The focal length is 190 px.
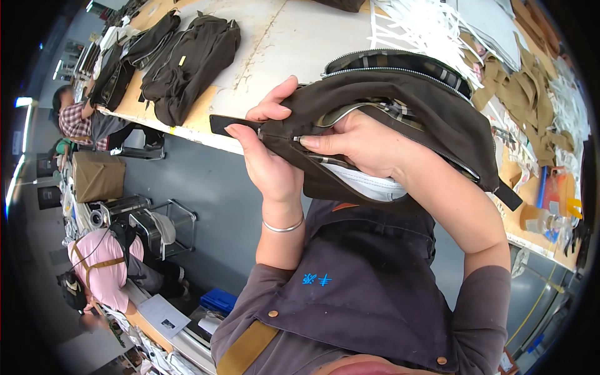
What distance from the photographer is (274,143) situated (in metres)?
0.186

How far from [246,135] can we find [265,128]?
1.9 centimetres

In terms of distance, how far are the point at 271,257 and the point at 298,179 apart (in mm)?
144

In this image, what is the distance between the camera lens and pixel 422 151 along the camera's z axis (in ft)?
0.534

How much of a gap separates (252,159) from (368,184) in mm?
143

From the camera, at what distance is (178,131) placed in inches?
16.00

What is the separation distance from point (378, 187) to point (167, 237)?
1287 millimetres

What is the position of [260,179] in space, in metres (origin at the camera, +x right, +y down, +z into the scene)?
(-0.041, -0.004, 0.189)

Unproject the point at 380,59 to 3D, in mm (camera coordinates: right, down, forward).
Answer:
(99, -157, 191)

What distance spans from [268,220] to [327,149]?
12.1 centimetres

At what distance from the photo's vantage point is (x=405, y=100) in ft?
0.535

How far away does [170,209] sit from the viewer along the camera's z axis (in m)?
1.371

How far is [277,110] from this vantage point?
0.520ft

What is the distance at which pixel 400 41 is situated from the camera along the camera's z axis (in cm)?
28.5

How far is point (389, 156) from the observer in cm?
17.1

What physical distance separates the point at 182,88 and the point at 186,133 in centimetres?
11.2

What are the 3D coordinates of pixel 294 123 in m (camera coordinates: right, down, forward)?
(-0.007, -0.058, 0.179)

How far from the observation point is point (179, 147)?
131.6 cm
